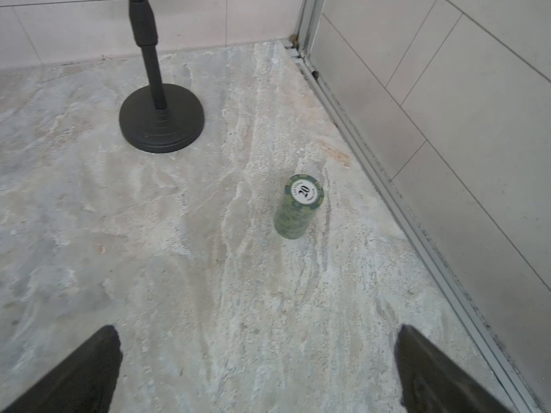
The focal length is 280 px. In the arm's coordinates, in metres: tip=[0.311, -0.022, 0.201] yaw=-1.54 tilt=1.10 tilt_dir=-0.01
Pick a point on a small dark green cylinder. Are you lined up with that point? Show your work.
Small dark green cylinder: pixel (297, 206)
Going straight down, the gripper lands at: (236, 377)
Gap right in the picture: about 0.052 m
Gap up in the picture: about 0.123 m
Picture right, in the arm's axes = (cos(yaw), sin(yaw)) = (cos(-1.54), sin(-1.54)) = (0.031, -1.000)
Picture up, in the arm's axes = (-sin(yaw), cos(yaw)) = (1.000, 0.031)
Move = gap right * picture right + gap up * picture up = 0.052 * (0.031, -1.000) + 0.123 * (1.000, 0.031) = (0.125, -0.048) m
New position = tip + move = (0.311, -0.022) + (0.125, -0.048) = (0.436, -0.070) m
Length of the move = sqrt(0.125^2 + (-0.048)^2) = 0.134 m
Lined up (within 0.02 m)? 0.134 >= 0.02, so no
